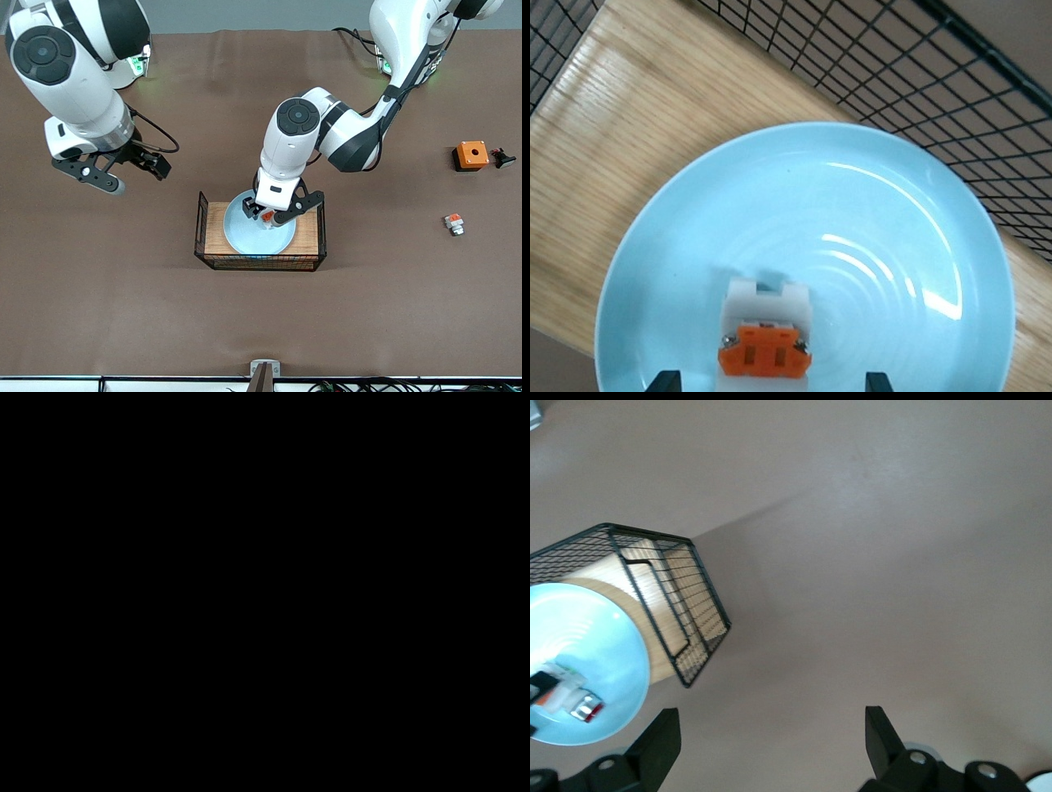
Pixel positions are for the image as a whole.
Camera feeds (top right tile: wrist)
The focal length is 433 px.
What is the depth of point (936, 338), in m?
0.19
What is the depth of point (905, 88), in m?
0.36
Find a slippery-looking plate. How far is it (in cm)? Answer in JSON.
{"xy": [908, 304], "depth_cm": 19.2}
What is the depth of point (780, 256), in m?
0.18
